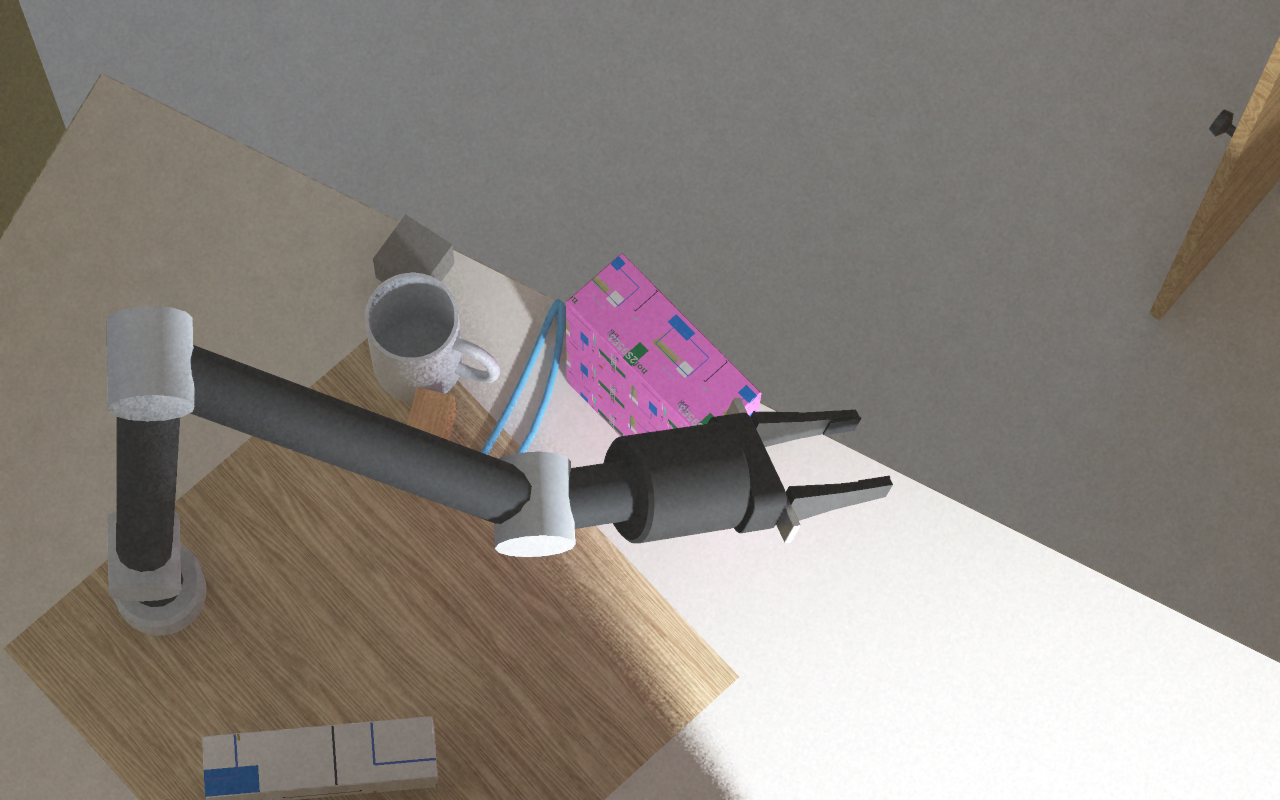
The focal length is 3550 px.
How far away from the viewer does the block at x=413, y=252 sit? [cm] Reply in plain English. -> The block at x=413, y=252 sits 280cm from the camera.
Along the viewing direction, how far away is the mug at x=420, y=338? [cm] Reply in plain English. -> From the lens, the mug at x=420, y=338 is about 282cm away.
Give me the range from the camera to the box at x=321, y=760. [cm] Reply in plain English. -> The box at x=321, y=760 lies at roughly 268cm from the camera.
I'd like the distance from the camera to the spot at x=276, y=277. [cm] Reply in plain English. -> The z-distance from the camera to the spot at x=276, y=277 is 284cm.
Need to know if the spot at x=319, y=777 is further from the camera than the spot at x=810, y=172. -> no
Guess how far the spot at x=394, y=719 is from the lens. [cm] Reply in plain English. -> Looking through the camera, the spot at x=394, y=719 is about 270cm away.
